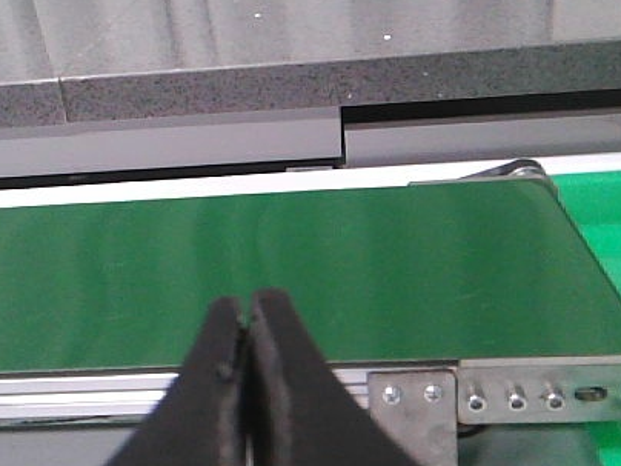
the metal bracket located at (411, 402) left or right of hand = right
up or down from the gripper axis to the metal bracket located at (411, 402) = down
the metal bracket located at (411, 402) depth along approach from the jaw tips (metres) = 0.15
